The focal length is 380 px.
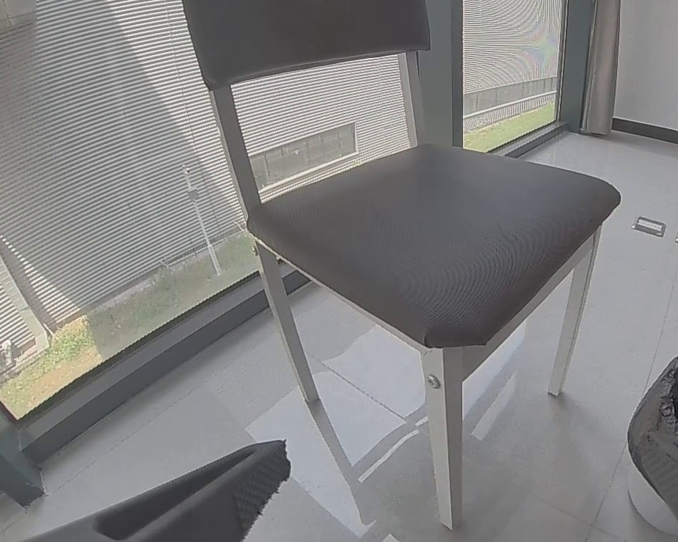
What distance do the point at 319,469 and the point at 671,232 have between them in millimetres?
1360

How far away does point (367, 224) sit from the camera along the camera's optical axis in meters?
0.411

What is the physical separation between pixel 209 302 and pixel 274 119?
494 millimetres

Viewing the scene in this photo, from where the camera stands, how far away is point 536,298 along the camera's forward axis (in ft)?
1.041

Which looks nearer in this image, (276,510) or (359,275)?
(359,275)

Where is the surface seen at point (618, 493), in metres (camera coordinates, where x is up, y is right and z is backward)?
(-0.381, 0.431, -0.456)

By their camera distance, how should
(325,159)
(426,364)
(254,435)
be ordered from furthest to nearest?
(325,159) → (254,435) → (426,364)

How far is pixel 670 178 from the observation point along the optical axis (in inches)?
53.57

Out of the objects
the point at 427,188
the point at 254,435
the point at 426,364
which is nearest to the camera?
the point at 426,364

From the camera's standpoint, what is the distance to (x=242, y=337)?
968 millimetres

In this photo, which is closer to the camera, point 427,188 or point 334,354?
point 427,188

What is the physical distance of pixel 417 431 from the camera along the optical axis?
665mm

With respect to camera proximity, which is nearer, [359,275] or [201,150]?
[359,275]

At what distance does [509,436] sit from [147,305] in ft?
2.771

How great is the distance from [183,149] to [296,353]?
0.528 meters

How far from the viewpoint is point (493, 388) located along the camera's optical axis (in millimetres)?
703

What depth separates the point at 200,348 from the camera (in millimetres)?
941

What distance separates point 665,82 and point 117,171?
9.404 ft

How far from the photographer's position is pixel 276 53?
0.461 meters

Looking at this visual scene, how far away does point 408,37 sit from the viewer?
561mm

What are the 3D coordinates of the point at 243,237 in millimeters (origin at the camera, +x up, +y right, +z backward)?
(86, -256, -1042)

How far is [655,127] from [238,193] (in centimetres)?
271.1

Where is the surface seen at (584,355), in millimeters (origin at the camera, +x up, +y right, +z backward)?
(-195, 526, -706)
